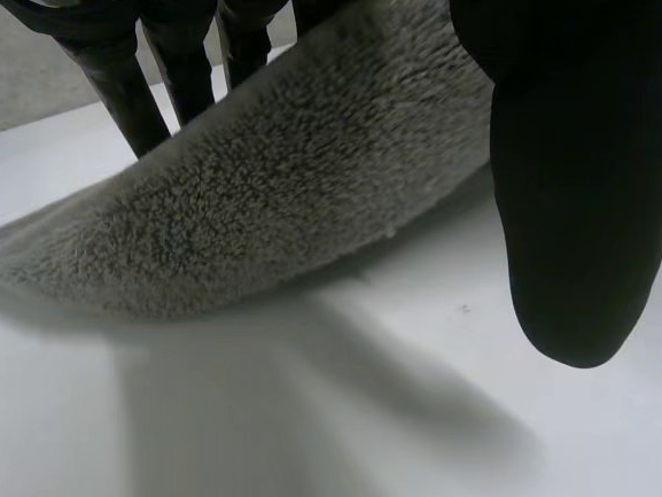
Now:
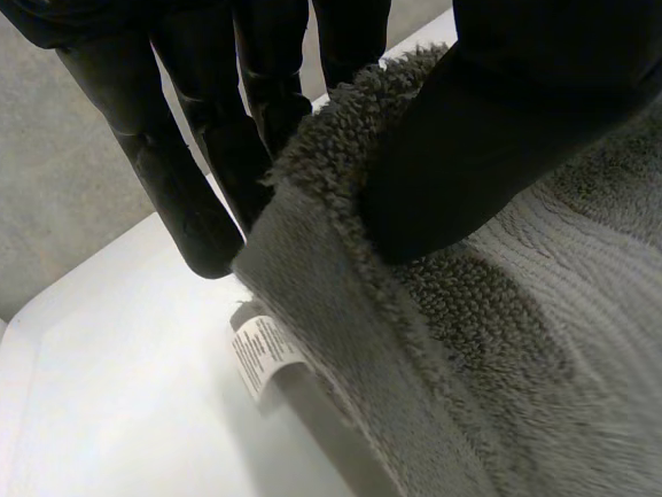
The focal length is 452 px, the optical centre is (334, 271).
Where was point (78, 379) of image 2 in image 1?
out of view
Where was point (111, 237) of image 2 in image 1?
out of view
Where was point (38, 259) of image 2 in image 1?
out of view
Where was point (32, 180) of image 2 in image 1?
out of view
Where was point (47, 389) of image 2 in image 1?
out of view
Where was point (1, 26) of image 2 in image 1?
out of view
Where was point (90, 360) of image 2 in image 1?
out of view
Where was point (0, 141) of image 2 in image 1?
out of view
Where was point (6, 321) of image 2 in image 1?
out of view
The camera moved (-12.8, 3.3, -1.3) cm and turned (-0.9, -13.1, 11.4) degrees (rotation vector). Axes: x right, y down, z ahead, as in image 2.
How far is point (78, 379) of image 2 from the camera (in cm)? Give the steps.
Match in image 1: out of view, so can't triangulate
Depth ≈ 37.8 cm
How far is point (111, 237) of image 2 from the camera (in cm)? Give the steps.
Match in image 1: out of view, so can't triangulate
Depth ≈ 61.3 cm
